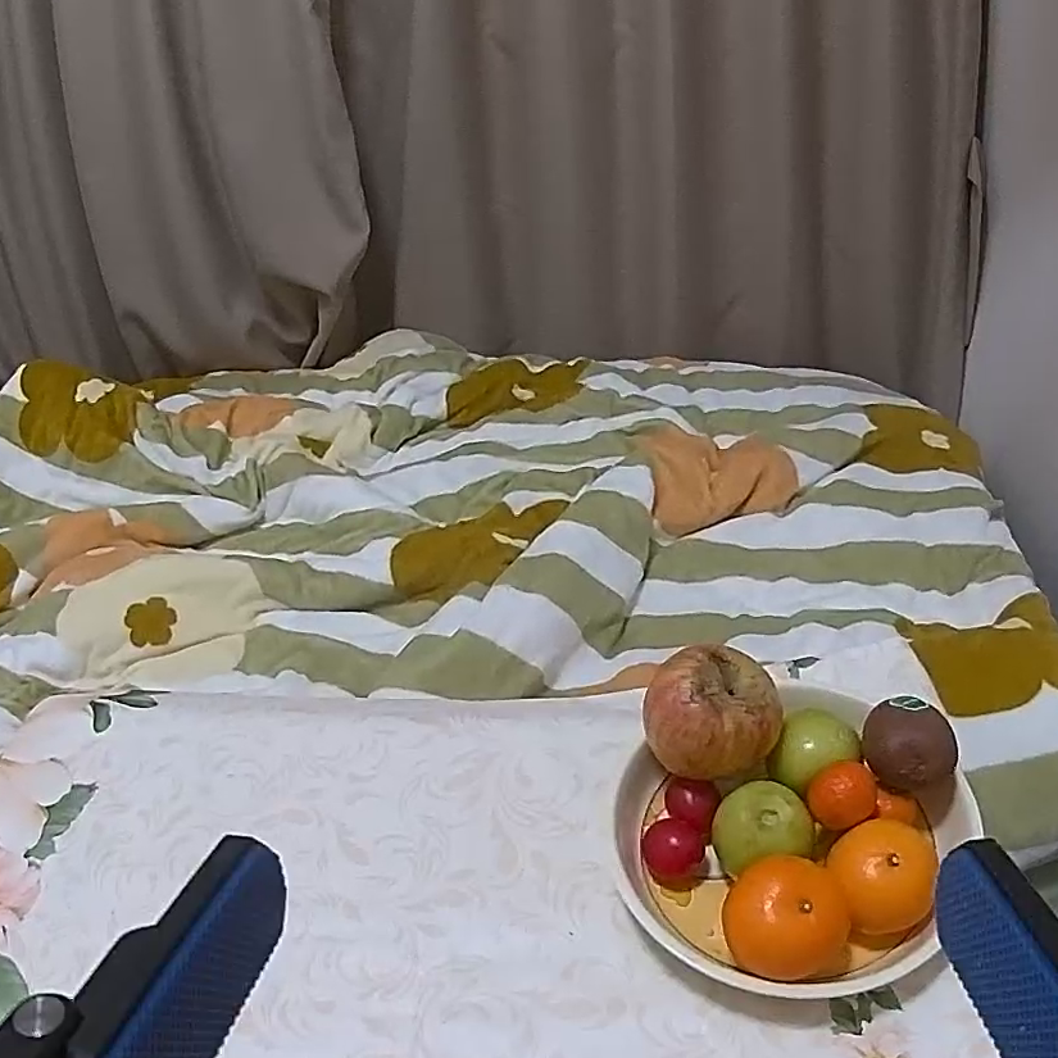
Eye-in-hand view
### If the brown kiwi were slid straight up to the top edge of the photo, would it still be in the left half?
No

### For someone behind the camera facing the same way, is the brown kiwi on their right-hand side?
Yes

